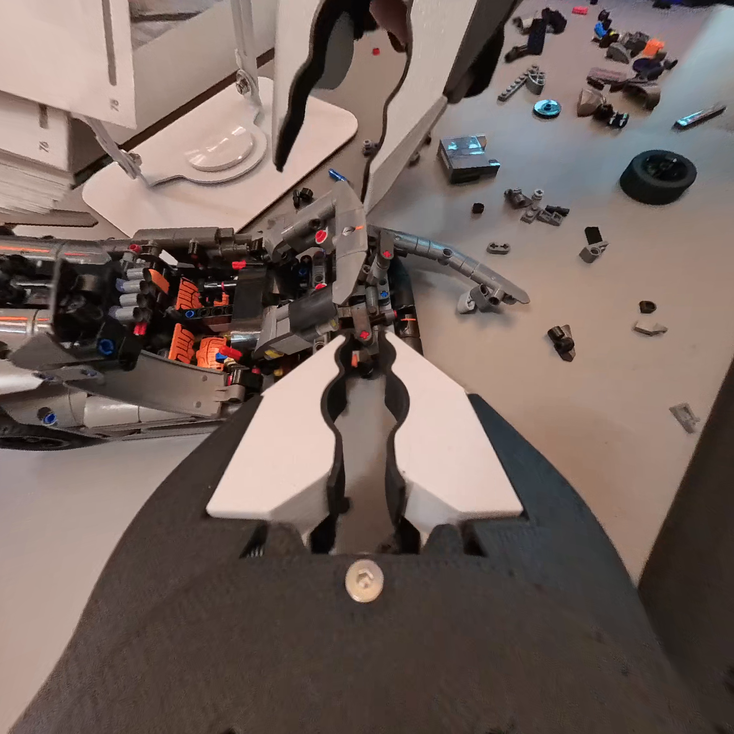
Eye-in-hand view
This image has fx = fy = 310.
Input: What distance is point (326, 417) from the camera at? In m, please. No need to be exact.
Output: Roughly 0.09 m from the viewpoint.
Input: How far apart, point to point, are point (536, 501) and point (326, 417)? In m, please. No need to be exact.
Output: The distance is about 0.05 m.
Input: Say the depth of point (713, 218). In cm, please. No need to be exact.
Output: It's about 22 cm away.
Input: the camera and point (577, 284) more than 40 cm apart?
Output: No
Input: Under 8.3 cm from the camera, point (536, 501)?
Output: Yes
